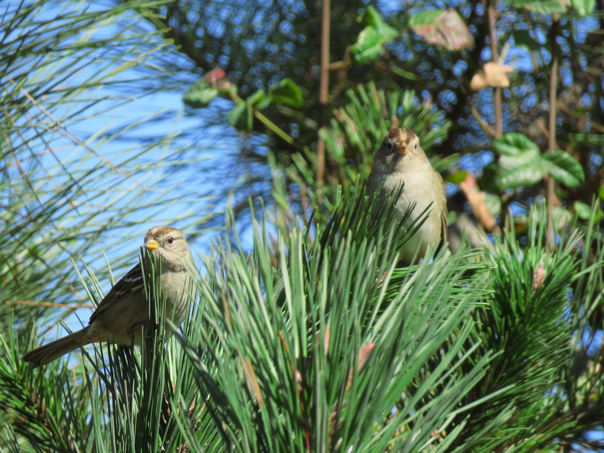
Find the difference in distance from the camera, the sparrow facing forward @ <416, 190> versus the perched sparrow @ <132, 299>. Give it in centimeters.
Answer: Depth difference is 15.9 centimeters.
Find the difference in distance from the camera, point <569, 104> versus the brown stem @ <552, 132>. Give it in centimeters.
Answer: Depth difference is 12.4 centimeters.
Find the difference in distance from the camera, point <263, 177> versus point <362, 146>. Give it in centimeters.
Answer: Depth difference is 14.9 centimeters.
